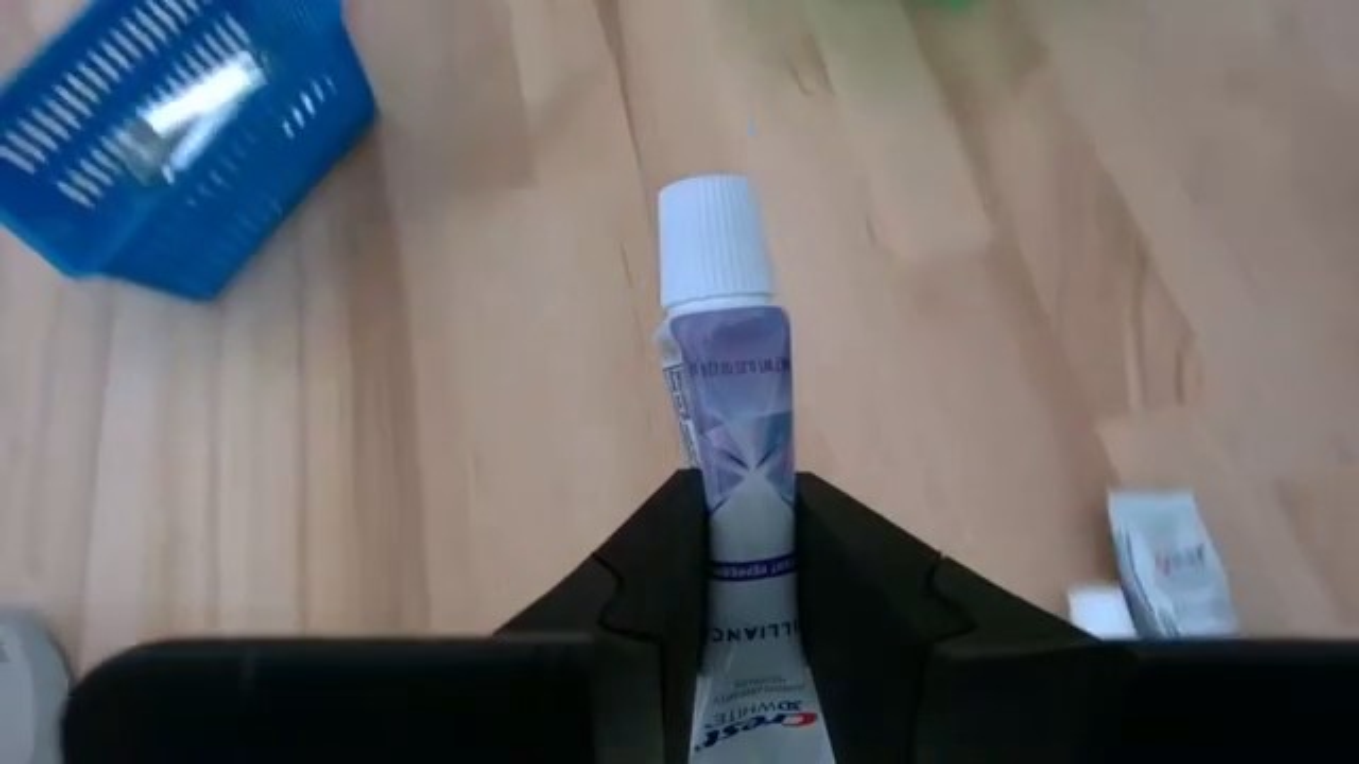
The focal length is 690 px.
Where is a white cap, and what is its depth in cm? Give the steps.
Location: (714, 251)
Edges: (662, 246), (762, 232)
Apparent size = √((762 − 662)² + (246 − 232)²) = 101 px
True size ≈ 1.4 cm
Depth = focal length × true size / apparent size = 690 × 1.4 / 101 = 9.6 cm
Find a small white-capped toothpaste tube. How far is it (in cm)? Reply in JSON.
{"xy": [725, 340], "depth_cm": 9.0}
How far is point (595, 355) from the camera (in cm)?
27.7
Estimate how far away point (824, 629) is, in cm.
8.4
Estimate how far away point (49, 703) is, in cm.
25.0
